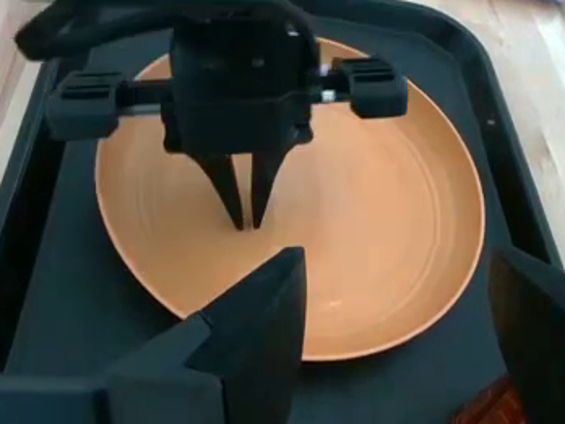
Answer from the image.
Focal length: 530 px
Operator: Is the fingertip distance to the tray located at [59, 311] shorter than 10 centimetres? Answer yes or no.
Robot: no
